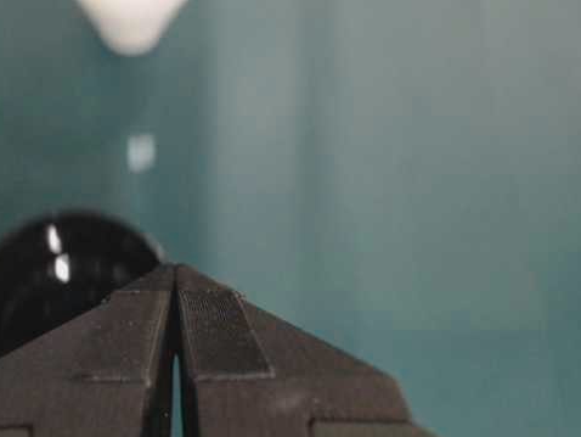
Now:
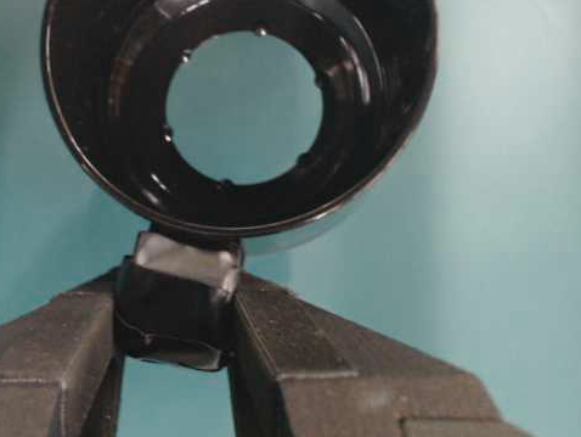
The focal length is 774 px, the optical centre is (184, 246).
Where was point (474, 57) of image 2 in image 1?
[246, 108]
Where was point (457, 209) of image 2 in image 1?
[233, 193]
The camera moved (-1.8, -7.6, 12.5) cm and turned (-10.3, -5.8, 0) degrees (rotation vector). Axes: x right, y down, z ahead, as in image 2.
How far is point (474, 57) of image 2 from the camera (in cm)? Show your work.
In image 1: (246, 108)
Lens distortion: small
With the camera's turn undone = (246, 108) rotated by (10.3, 5.8, 0) degrees = (331, -45)
Disparity in x = 331 - 474 = -143 px
Pixels from centre = 331 - 184 = 147 px
Depth = (focal length * move right - pixels from centre * move ahead) / disparity = (774 * (-1.8) - 147 * 12.5) / (-143) = (-1393.2 - 1837.5) / (-143) = -3230.7 / (-143) = 22.6 cm
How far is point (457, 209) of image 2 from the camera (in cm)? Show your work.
In image 1: (233, 193)
Lens distortion: small
With the camera's turn undone = (233, 193) rotated by (10.3, 5.8, 0) degrees = (315, 48)
Disparity in y = 48 - 209 = -161 px
Pixels from centre = 48 - 246 = -198 px
Depth = (focal length * move down - pixels from centre * move ahead) / disparity = (774 * (-7.6) - (-198) * 12.5) / (-161) = (-5882.4 - (-2475)) / (-161) = -3407.4 / (-161) = 21.2 cm
